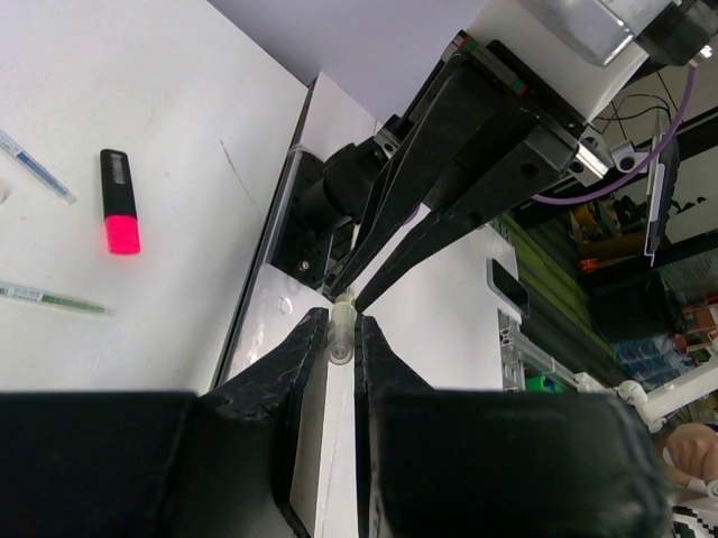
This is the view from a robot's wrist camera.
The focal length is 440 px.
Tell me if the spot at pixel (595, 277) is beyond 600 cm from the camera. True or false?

False.

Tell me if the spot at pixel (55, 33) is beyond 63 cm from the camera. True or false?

False.

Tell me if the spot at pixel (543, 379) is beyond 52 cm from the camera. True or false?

True.

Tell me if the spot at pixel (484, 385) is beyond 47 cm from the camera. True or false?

True.

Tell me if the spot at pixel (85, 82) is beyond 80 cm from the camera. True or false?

False.

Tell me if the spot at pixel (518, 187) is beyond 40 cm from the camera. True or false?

False.

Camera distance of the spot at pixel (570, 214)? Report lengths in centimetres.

Approximately 449.1 cm.

